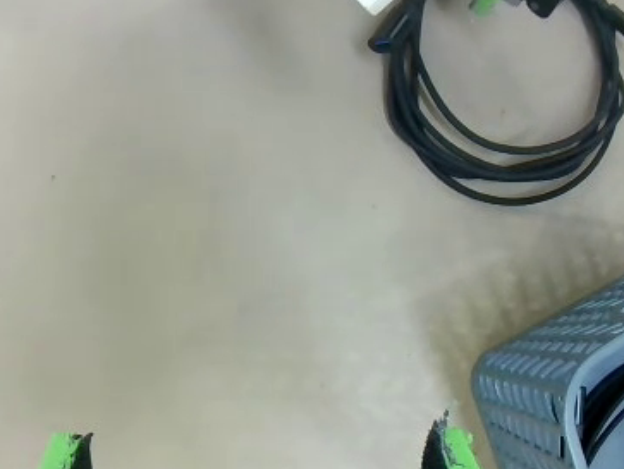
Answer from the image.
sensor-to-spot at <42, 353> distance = 30.9 cm
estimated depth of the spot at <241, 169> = 33.2 cm
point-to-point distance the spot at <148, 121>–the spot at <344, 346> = 16.2 cm
